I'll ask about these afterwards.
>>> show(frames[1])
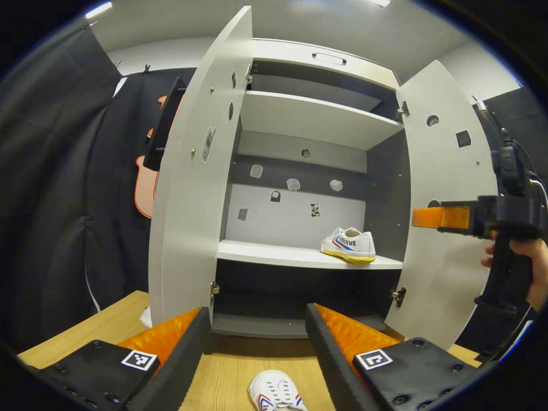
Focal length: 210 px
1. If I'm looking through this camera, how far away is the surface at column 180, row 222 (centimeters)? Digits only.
18.2
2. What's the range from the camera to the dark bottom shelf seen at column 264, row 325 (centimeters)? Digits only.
41.2
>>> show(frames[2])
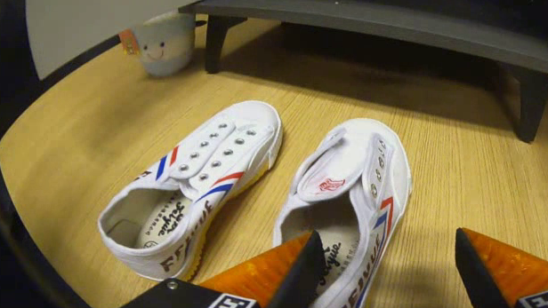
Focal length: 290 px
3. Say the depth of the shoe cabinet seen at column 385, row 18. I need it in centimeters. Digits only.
24.2
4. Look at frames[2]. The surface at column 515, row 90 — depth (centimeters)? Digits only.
31.5
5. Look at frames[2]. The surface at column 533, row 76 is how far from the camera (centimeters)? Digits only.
19.5
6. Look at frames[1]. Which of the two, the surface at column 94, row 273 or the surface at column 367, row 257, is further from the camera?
surface at column 94, row 273
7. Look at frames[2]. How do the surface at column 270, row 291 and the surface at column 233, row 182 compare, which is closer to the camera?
surface at column 270, row 291
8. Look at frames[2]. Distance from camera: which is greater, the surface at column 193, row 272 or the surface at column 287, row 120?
surface at column 287, row 120
